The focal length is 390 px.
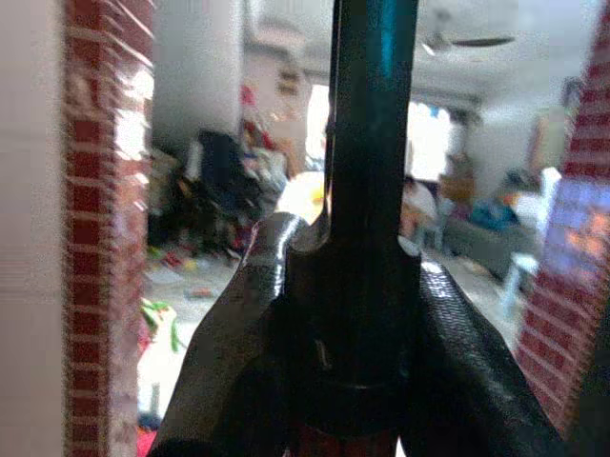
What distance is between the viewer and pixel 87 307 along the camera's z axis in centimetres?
62.6

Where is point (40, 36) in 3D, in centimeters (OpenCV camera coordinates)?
(-35.5, -25.2, 51.8)

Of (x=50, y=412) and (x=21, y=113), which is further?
(x=50, y=412)

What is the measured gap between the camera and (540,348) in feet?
2.834

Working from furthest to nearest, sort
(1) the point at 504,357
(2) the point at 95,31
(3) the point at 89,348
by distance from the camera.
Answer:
(3) the point at 89,348, (2) the point at 95,31, (1) the point at 504,357

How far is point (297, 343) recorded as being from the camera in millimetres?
65

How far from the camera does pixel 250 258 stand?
0.076m

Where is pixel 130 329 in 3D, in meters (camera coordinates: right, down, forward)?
(-0.337, 0.198, 0.735)

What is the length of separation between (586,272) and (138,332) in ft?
2.986

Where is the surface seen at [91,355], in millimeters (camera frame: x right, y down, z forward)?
(-359, 216, 642)

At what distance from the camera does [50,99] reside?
0.544 m

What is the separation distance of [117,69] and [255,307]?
0.597 m

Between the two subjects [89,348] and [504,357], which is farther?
[89,348]

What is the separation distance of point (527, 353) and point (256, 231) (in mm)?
1014

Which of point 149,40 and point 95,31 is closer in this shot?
point 95,31

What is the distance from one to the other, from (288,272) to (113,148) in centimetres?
58.3

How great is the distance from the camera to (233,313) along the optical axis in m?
0.062

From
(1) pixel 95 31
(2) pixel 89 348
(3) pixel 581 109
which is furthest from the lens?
(3) pixel 581 109

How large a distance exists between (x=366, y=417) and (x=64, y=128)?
0.631 metres

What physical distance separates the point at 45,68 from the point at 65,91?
0.037 m

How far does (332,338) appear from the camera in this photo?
61 mm

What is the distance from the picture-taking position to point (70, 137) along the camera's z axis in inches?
21.97

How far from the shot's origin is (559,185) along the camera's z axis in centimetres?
85.8
